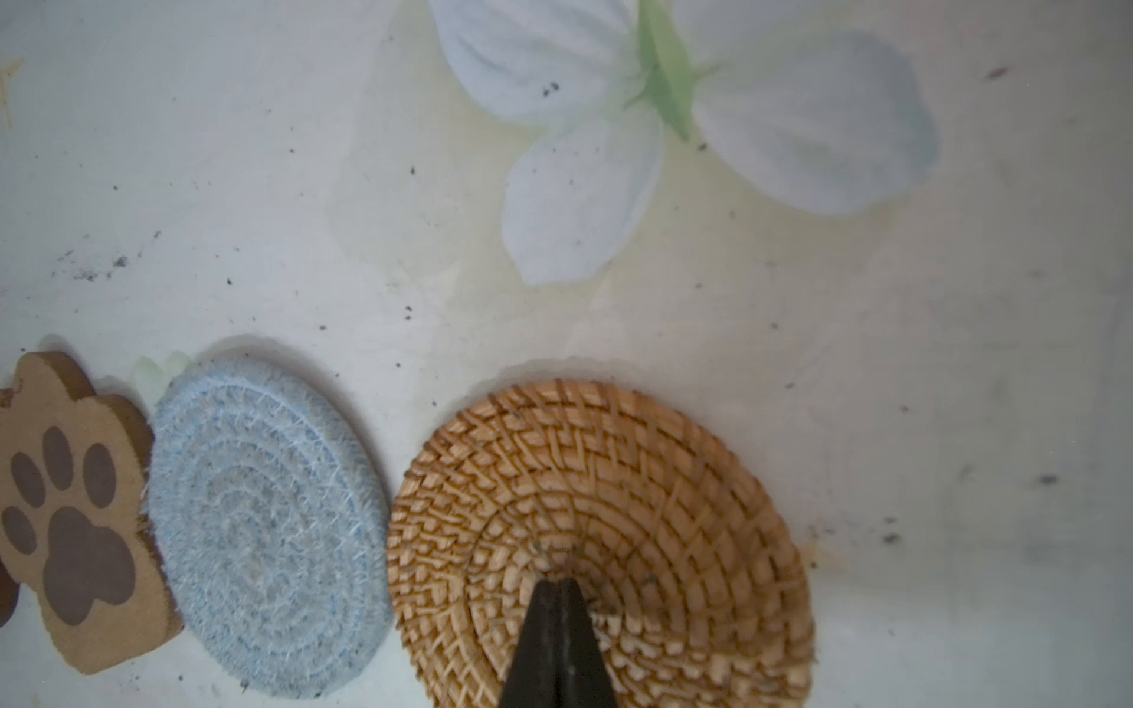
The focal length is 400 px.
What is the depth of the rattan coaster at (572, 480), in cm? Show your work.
Real size ≈ 10.2 cm
Edges: (389, 544), (792, 544)
Size in pixels = 792 − 389 = 403 px
Depth = focal length × real size ÷ size in pixels = 400 × 10.2 ÷ 403 = 10.1 cm
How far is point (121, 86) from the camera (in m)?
0.134
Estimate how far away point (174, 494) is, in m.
0.142
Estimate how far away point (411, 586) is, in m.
0.111
